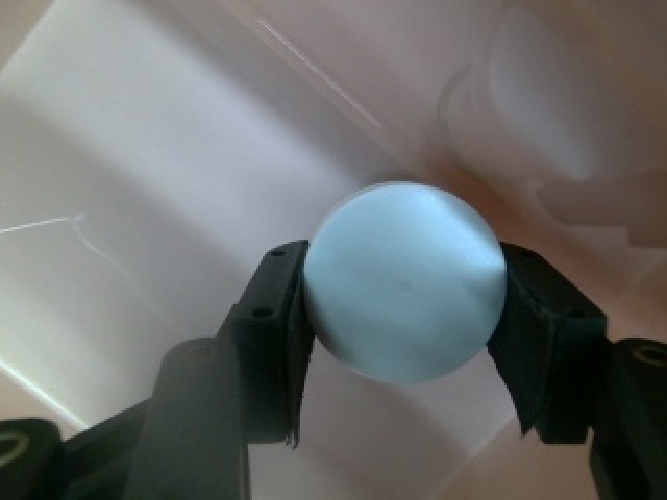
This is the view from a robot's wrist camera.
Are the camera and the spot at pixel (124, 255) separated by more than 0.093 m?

yes

